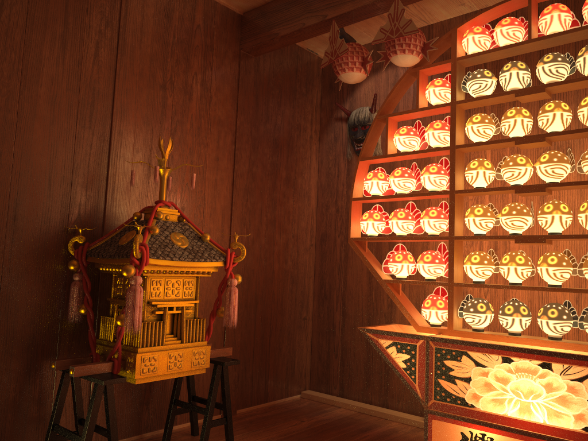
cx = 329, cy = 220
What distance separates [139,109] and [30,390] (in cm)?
144

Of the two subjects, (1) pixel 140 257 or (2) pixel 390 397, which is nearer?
(1) pixel 140 257

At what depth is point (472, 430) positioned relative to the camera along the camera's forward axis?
2142 millimetres

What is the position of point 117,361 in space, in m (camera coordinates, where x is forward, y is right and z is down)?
(2.12, -0.88, 0.59)

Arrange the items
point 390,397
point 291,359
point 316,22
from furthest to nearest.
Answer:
1. point 291,359
2. point 390,397
3. point 316,22

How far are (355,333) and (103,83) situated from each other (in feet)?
7.13

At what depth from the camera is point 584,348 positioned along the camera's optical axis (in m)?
2.02

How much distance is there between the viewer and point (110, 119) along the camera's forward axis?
2.57 meters

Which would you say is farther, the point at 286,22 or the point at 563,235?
the point at 286,22

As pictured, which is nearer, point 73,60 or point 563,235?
point 563,235

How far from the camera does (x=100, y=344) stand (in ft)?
7.58

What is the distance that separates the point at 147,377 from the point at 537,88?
210cm

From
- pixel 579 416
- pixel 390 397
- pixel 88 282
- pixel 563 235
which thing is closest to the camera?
pixel 579 416

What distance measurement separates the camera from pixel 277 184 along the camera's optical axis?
137 inches

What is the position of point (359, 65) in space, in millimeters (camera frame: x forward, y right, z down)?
(2576, 153, -785)

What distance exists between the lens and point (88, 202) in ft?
8.09

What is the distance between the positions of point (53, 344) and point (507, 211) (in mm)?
2148

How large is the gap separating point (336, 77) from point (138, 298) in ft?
7.89

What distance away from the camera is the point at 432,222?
2.48 m

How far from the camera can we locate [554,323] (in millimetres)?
2088

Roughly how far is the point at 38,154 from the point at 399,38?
174cm

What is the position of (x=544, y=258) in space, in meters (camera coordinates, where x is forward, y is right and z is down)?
(2.16, 0.91, 0.16)

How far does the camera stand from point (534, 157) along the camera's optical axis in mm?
2834
